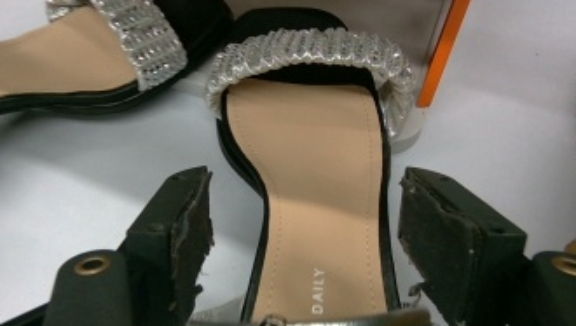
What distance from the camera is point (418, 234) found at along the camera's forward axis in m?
0.087

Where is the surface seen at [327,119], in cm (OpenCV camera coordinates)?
(1.9, -2.1, 18.8)

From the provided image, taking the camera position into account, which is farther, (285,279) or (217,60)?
(217,60)

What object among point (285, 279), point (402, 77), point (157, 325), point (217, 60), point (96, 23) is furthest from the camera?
point (96, 23)

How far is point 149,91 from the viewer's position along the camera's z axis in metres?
0.209

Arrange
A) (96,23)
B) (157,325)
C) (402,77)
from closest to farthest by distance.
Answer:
(157,325) → (402,77) → (96,23)

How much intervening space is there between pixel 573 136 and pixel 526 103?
3.0 centimetres

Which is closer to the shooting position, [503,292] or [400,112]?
[503,292]

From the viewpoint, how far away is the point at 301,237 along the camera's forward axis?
13.9cm

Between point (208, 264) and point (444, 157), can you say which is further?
point (444, 157)

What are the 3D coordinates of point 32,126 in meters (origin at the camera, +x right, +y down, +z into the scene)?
(-0.154, -0.022, 0.221)

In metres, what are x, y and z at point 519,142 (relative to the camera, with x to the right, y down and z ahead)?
(0.126, -0.011, 0.213)

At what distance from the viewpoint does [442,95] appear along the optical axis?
0.760 ft

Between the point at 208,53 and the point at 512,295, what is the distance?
20.0cm

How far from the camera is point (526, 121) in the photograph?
8.68 inches

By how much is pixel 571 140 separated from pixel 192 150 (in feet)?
0.683

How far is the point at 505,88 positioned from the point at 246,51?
0.528 ft

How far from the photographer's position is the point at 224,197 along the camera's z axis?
0.195 m

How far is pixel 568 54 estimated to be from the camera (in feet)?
0.815

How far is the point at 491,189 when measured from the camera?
0.197 m

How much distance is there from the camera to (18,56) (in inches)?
8.24

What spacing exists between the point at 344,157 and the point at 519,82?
139mm

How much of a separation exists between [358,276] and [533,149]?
144 mm
